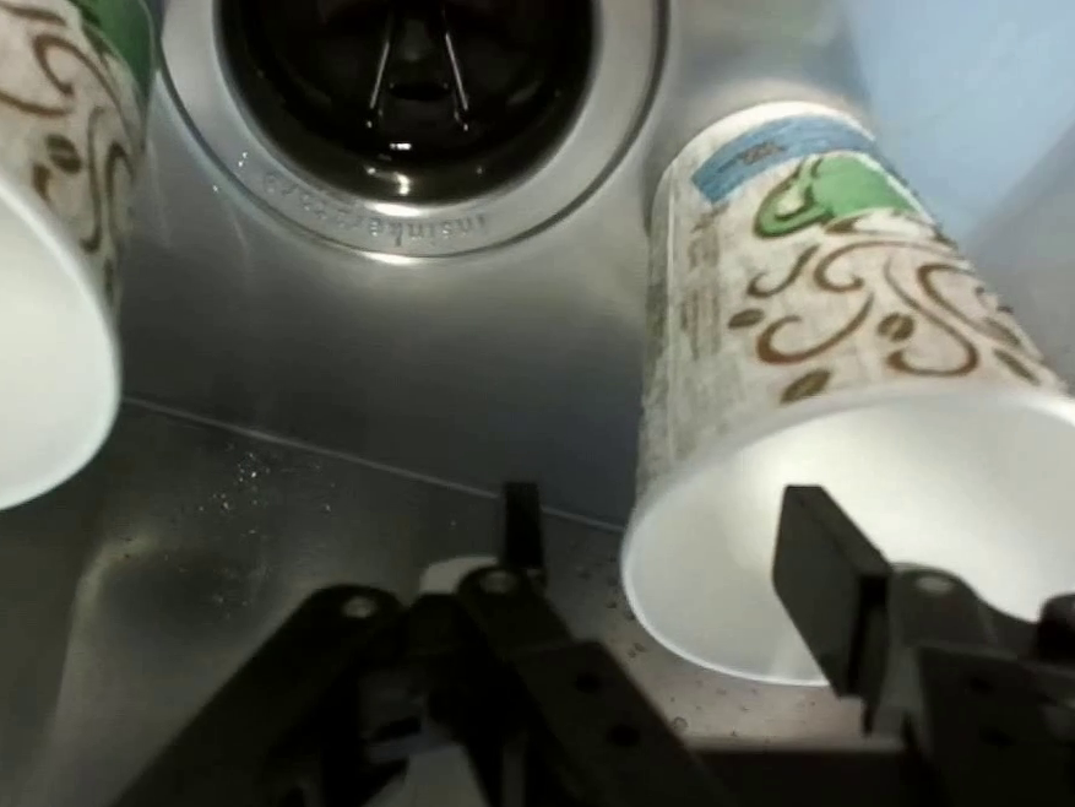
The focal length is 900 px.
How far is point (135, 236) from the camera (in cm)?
24.6
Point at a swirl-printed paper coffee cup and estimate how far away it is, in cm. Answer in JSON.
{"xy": [850, 375], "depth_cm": 13.4}
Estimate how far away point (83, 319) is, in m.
0.12
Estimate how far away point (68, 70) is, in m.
0.13
